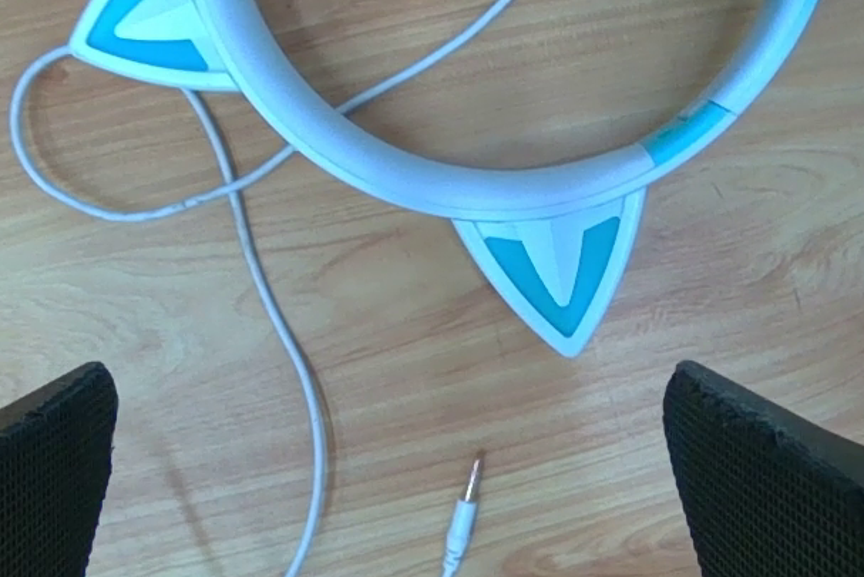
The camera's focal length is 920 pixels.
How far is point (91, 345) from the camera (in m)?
0.297
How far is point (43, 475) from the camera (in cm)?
11.7
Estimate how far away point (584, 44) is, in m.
0.281
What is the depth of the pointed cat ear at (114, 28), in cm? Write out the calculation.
Real size ≈ 3.8 cm
Opposite edges: (70, 44), (192, 1)
Apparent size = sqrt((192 - 70)^2 + (44 - 1)^2) = 129 px
Depth = focal length * real size / apparent size = 920 * 3.8 / 129 = 27.1 cm
